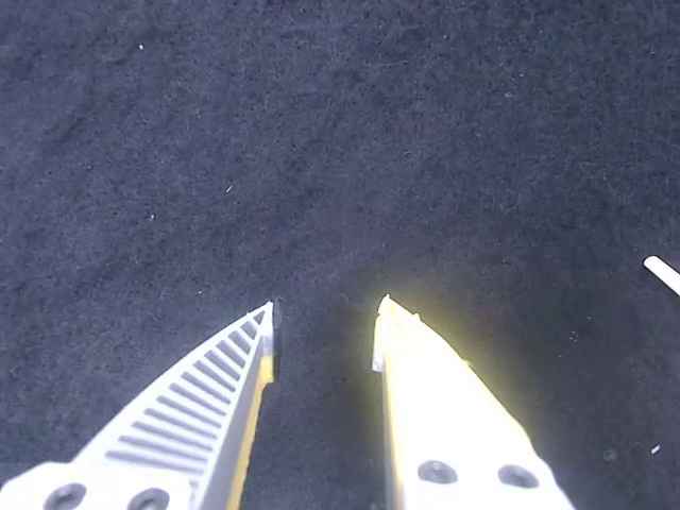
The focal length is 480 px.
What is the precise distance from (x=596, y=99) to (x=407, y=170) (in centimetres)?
7.2

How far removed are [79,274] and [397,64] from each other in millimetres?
126

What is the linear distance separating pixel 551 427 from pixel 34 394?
0.559ft

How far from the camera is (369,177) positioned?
6.41 inches

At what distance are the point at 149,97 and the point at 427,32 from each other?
0.314 feet

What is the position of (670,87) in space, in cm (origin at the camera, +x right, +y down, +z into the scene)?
(12.3, -5.7, 17.2)

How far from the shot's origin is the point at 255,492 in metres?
0.157

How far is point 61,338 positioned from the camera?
0.155 metres

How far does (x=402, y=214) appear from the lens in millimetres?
163

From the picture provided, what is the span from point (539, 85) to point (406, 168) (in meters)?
0.055

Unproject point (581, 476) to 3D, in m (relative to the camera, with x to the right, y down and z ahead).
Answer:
(0.087, 0.078, 0.166)

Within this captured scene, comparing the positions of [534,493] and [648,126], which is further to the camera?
[648,126]

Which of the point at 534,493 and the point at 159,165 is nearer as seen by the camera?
the point at 534,493

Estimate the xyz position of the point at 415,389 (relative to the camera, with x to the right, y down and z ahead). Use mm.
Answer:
(18, 28, 97)

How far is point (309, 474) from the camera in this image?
0.159 metres

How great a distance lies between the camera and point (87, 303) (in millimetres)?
155

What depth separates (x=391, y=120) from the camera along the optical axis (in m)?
0.164

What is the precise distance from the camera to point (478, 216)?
0.544 feet

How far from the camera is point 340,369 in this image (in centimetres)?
16.0

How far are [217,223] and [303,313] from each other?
0.041 m

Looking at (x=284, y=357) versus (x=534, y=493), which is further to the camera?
(x=284, y=357)
